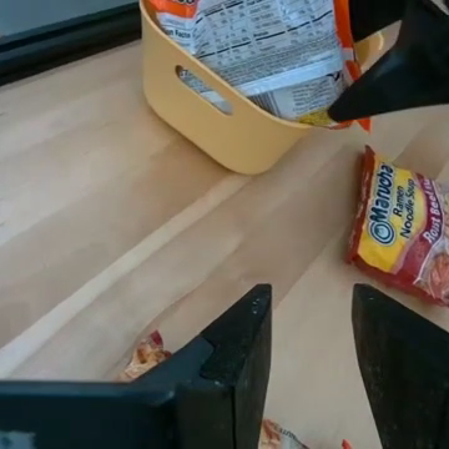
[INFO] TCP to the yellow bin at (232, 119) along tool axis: 182 mm
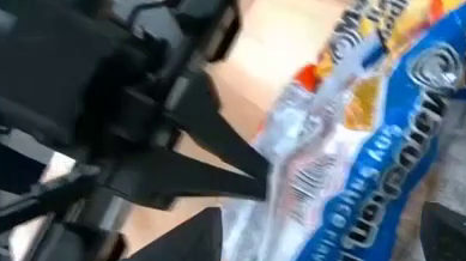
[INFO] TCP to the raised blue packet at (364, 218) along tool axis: 34 mm
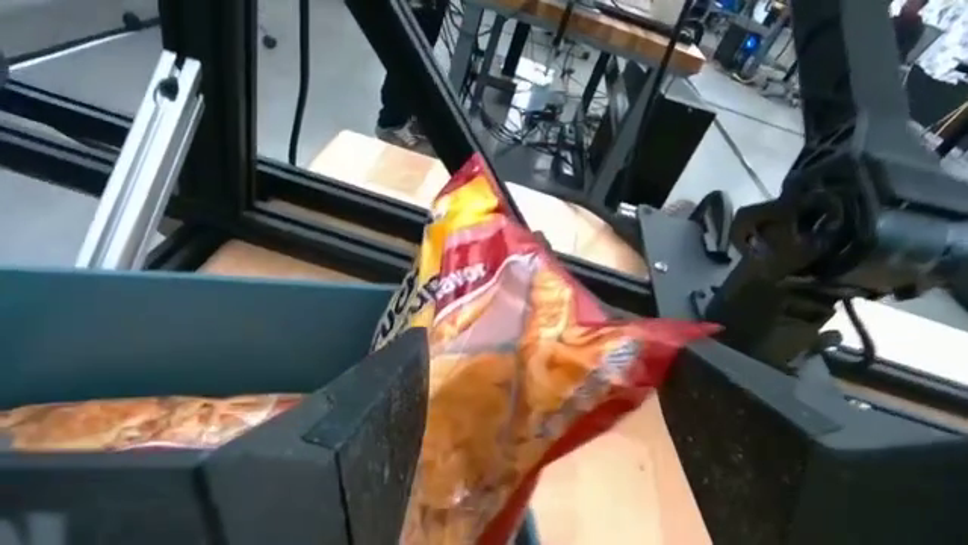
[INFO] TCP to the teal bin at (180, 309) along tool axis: 67 mm
